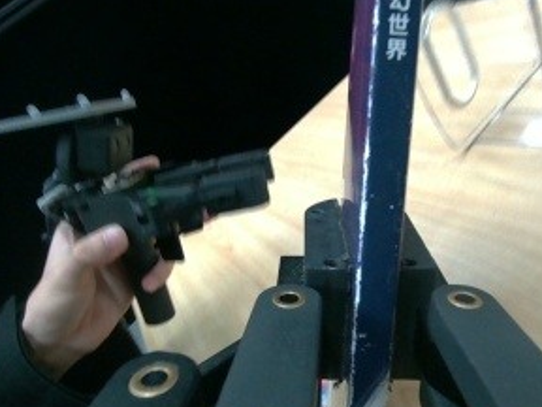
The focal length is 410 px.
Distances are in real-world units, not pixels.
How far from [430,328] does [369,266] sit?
16 mm

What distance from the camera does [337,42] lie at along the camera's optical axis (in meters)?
1.609

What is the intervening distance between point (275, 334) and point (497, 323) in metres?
0.035

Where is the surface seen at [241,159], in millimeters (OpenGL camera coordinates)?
(-21, 33, -312)

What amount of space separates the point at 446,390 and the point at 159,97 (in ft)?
4.411

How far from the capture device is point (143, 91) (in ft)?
4.198

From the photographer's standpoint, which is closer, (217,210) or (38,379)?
(217,210)

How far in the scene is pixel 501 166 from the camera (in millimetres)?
285

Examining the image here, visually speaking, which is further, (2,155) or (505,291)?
(2,155)

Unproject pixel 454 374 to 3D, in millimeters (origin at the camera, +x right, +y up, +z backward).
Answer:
(28, -26, -59)

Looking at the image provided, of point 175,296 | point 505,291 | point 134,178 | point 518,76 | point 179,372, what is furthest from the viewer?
point 175,296

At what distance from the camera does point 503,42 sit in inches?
16.09

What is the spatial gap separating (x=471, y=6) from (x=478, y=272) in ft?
1.478

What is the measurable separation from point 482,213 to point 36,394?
334mm

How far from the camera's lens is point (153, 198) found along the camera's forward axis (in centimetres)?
24.8

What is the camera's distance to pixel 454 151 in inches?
13.05

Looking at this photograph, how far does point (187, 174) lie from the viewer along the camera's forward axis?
0.301 metres

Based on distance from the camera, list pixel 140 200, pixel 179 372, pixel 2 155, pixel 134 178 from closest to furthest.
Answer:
pixel 179 372, pixel 140 200, pixel 134 178, pixel 2 155

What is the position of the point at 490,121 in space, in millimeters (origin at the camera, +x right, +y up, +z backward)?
(186, 70, -329)

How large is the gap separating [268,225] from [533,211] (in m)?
0.263

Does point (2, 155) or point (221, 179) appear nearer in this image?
point (221, 179)

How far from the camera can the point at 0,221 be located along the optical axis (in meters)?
1.120

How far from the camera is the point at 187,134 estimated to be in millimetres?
1377
